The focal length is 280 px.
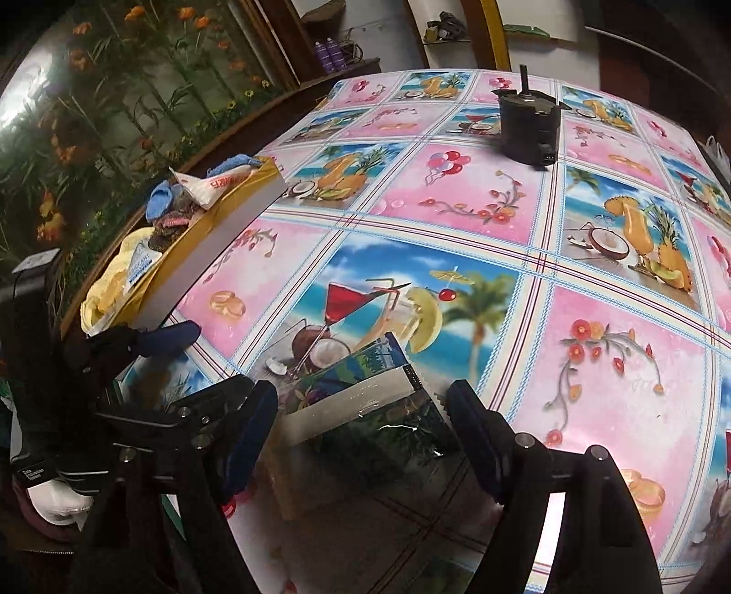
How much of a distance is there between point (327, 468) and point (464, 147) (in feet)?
0.94

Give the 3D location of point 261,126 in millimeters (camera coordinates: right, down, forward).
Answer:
(-455, -825, 1017)

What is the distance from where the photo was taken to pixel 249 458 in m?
0.08

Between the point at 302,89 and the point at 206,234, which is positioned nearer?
the point at 206,234

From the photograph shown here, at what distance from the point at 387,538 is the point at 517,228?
7.45 inches

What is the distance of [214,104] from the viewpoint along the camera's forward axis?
2.819 feet

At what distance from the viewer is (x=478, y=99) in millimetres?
306

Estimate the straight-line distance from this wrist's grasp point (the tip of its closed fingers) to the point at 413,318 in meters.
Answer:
0.05

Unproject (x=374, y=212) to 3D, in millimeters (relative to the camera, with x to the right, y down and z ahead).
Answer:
(10, -76, 212)

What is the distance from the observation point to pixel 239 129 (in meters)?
0.94

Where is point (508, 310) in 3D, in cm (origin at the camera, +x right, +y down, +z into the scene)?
(7.6, 0.0, 13.4)

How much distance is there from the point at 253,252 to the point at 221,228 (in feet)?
0.16

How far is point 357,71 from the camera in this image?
1123mm

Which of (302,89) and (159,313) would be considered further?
(302,89)

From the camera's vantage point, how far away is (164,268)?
21.0 cm

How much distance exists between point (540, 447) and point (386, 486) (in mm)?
69

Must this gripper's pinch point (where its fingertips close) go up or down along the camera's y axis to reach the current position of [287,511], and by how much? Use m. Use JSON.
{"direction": "down", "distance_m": 0.062}

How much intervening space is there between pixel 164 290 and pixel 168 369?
0.252 feet

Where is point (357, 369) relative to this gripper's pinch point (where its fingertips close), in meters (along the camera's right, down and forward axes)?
(-0.003, -0.008, 0.002)

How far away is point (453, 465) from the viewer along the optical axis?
0.336ft

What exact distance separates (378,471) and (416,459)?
0.02 meters

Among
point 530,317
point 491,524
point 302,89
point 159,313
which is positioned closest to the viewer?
point 491,524

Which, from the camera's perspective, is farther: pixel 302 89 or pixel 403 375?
pixel 302 89

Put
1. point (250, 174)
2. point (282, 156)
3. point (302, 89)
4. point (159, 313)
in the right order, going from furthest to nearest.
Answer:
point (302, 89)
point (282, 156)
point (250, 174)
point (159, 313)

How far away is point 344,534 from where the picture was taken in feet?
0.32

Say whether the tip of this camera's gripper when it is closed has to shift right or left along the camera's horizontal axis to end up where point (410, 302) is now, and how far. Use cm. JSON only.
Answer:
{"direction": "right", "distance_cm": 2.6}

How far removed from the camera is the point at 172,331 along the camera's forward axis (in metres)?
0.18
